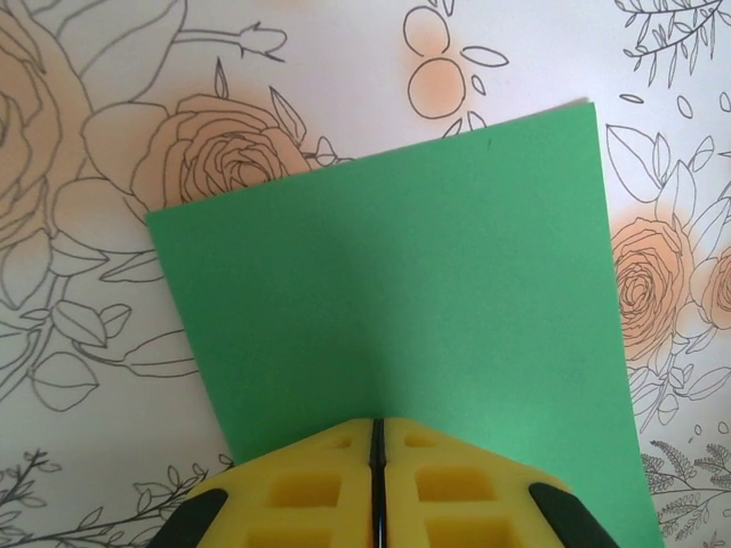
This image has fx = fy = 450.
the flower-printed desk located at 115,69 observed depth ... 7 cm
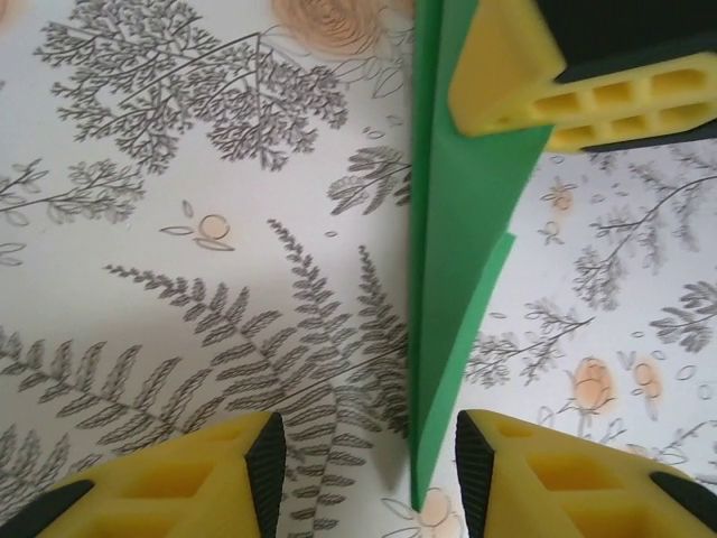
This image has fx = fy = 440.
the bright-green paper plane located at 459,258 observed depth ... 12 cm
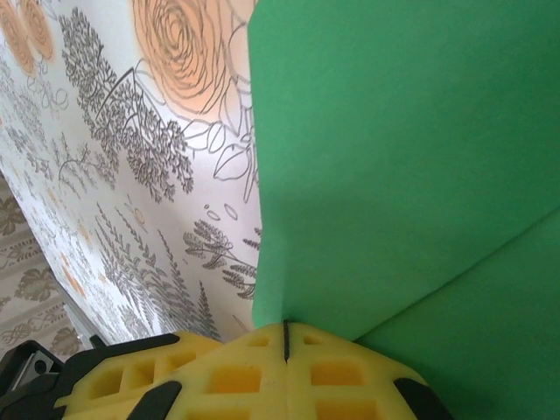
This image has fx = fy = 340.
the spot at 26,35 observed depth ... 16 cm
